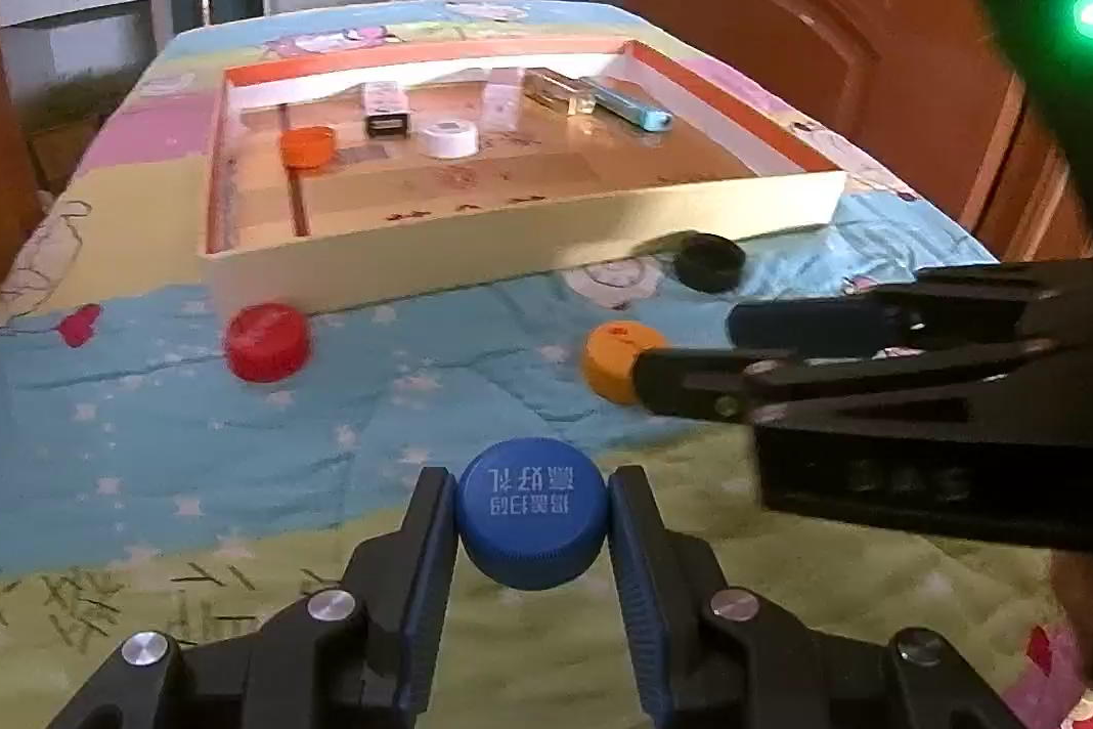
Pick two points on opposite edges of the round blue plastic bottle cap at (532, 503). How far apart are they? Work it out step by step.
Actual size ~ 3.0 cm
Edges: (532, 438), (532, 591)
Size in the image = 591 - 438 = 153 px
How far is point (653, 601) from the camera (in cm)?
8.1
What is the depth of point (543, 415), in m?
0.196
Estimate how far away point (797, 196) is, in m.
0.284
